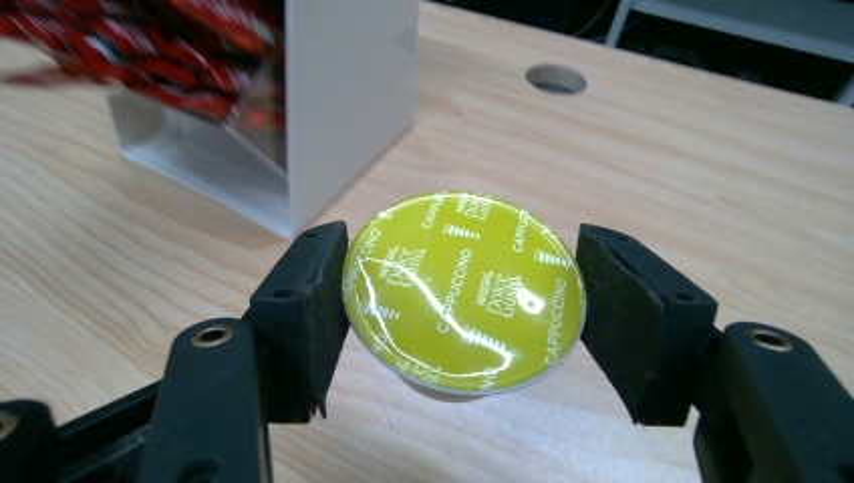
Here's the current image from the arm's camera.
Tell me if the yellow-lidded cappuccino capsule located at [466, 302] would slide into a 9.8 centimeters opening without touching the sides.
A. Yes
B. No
A. Yes
